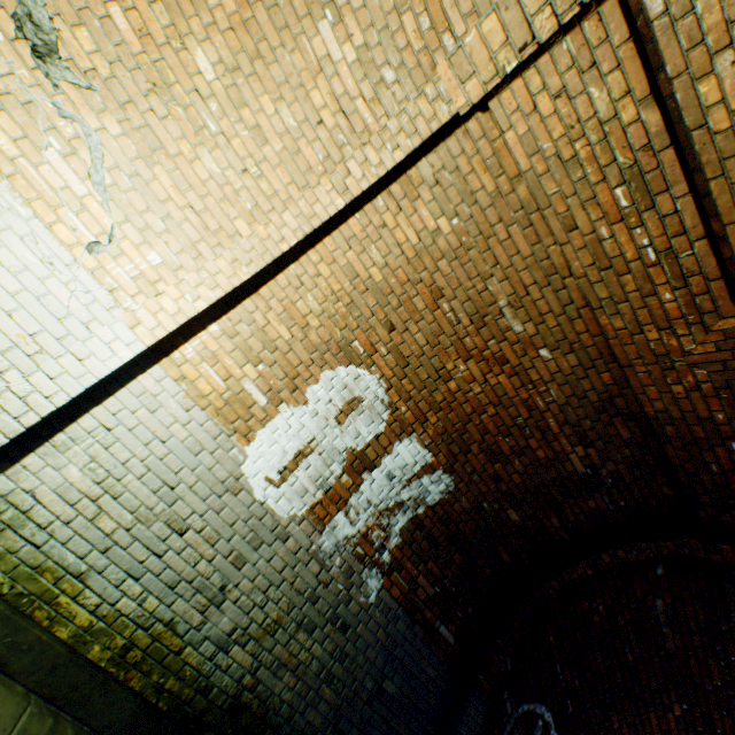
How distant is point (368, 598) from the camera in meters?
3.62

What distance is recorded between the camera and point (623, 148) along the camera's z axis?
230cm

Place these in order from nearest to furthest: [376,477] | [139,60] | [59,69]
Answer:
[59,69]
[139,60]
[376,477]

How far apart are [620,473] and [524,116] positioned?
12.0 feet

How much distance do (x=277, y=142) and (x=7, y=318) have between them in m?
2.33

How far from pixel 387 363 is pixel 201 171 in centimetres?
232

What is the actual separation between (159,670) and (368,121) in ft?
14.6

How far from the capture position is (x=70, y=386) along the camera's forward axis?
2.39 meters

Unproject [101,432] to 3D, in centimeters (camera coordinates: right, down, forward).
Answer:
(-190, 46, 262)

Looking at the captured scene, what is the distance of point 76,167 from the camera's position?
2613mm

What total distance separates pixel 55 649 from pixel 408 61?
15.1 ft

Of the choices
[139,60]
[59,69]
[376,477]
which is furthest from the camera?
[376,477]

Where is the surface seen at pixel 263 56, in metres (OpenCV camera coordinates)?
(-0.80, -2.40, 2.84)

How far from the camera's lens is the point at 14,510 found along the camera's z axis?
7.64 ft

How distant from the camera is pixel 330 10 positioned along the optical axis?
2.67m

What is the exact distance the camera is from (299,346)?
344cm

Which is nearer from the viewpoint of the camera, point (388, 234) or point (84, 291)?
point (84, 291)

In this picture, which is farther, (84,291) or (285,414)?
(285,414)

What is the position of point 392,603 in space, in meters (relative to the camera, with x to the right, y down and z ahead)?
(0.25, 2.42, 3.77)

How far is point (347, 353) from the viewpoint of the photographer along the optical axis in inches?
142

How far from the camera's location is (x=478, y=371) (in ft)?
12.4

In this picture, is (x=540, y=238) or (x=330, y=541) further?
(x=330, y=541)

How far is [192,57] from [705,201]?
372 centimetres
